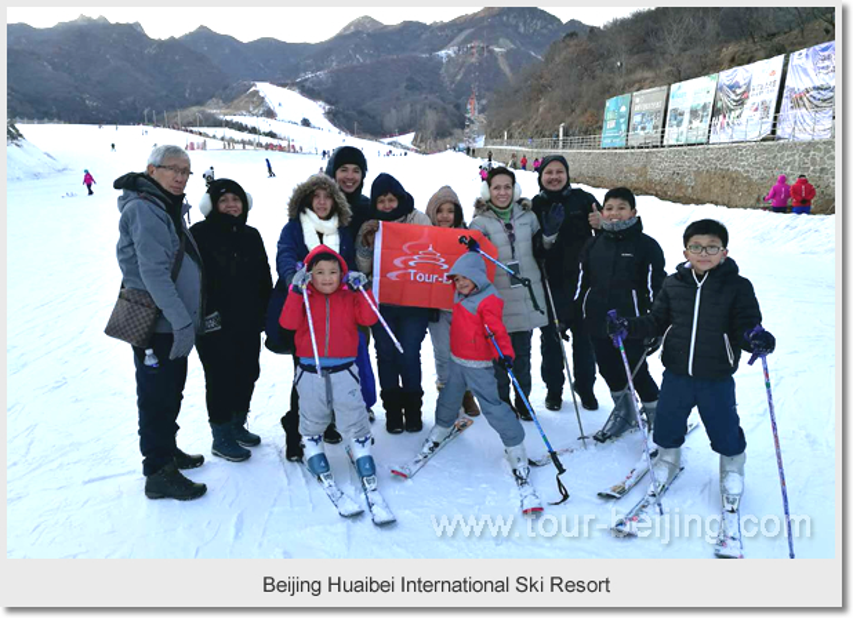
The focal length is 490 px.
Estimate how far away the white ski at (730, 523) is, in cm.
266.0
